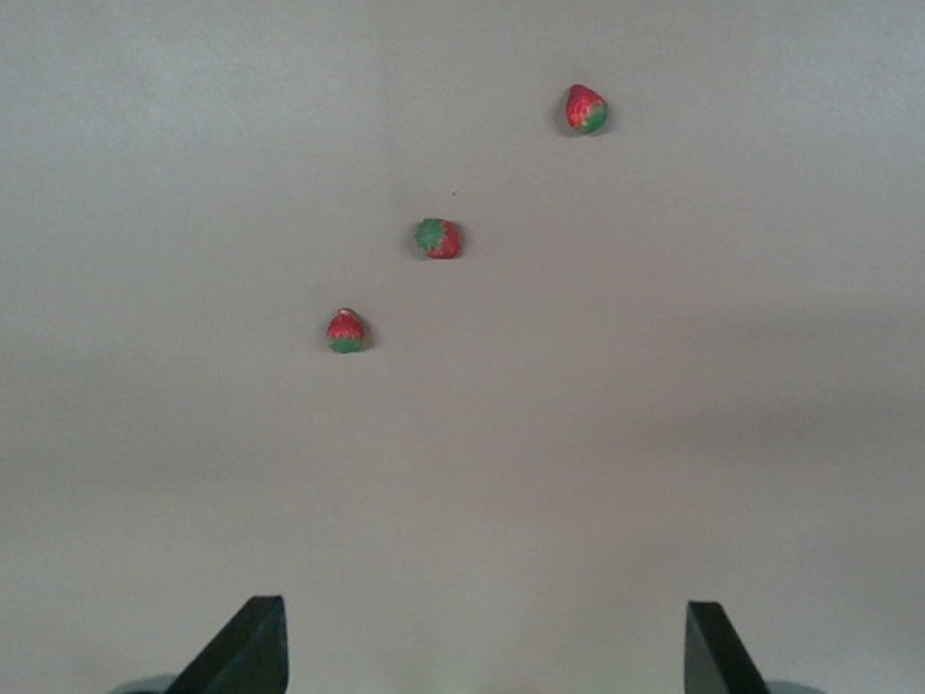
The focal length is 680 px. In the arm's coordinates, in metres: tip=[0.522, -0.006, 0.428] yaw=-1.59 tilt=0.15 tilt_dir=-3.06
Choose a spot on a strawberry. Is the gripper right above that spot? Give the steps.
Strawberry: at (586, 102)
Where the gripper would land: (511, 306)
Error right in the picture ≈ 0.061 m
Error up in the picture ≈ 0.160 m
Picture right, in the arm's axes = (cos(yaw), sin(yaw)) = (cos(-1.59), sin(-1.59)) = (-0.019, -1.000)
Picture up, in the arm's axes = (-sin(yaw), cos(yaw)) = (1.000, -0.019)
Move = error right × picture right + error up × picture up = 0.061 × (-0.019, -1.000) + 0.160 × (1.000, -0.019) = (0.159, -0.064) m
Goal = tip + move = (0.522, -0.006) + (0.159, -0.064) = (0.681, -0.070) m
Distance to move = √(0.159² + (-0.064)²) = 0.171 m
Lined up (within 0.02 m)? 0.171 ≥ 0.02, so no
